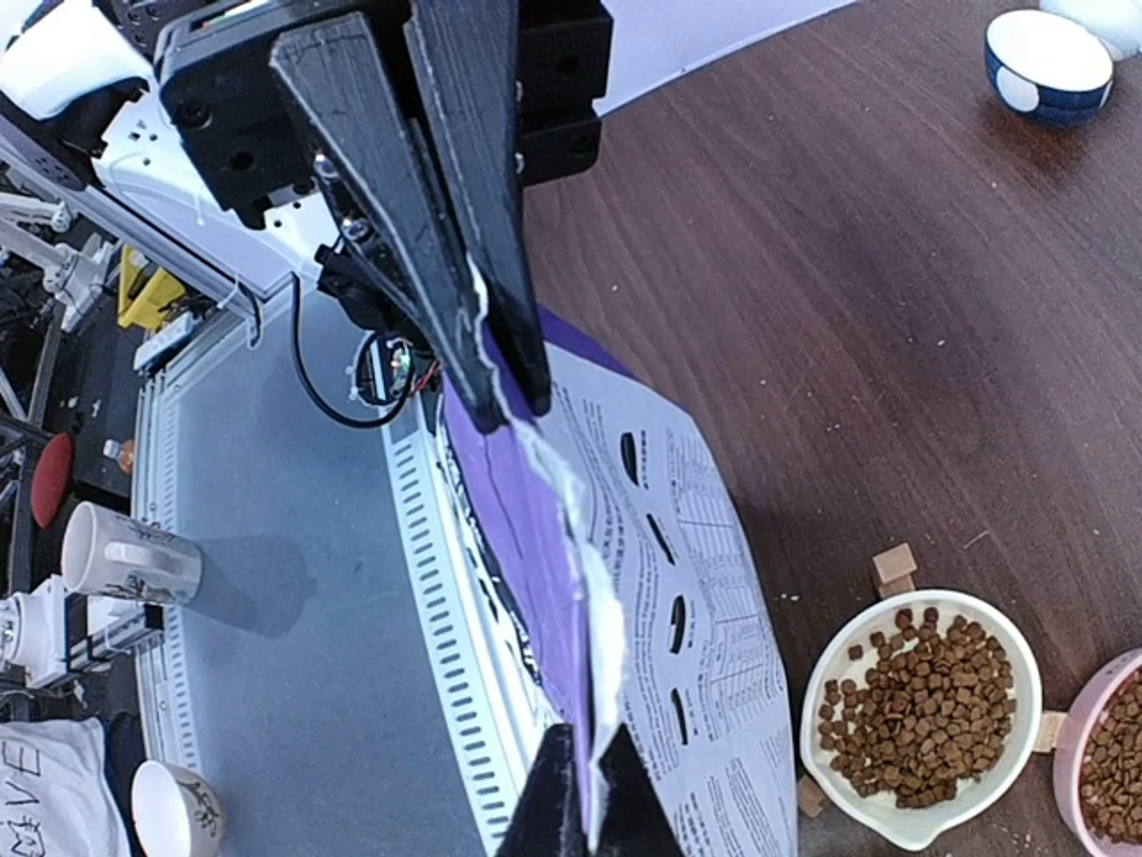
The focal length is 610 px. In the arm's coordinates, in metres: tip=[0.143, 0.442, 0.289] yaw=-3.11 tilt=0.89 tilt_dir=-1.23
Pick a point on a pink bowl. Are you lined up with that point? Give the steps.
Pink bowl: pixel (1067, 740)
Going straight down, the gripper lands at: (692, 716)
Offset right in the picture ≈ 0.179 m
Offset up in the picture ≈ -0.055 m
Picture right, in the arm's axes = (cos(yaw), sin(yaw)) = (cos(-3.11), sin(-3.11)) = (-1.000, -0.032)
Picture up, in the arm's axes = (-sin(yaw), cos(yaw)) = (0.032, -1.000)
Move = offset right × picture right + offset up × picture up = 0.179 × (-1.000, -0.032) + (-0.055) × (0.032, -1.000) = (-0.181, 0.049) m
New position = tip + move = (0.143, 0.442) + (-0.181, 0.049) = (-0.038, 0.491) m
Length of the move = √((-0.181)² + 0.049²) = 0.188 m
Lined up (within 0.02 m)? 0.188 ≥ 0.02, so no
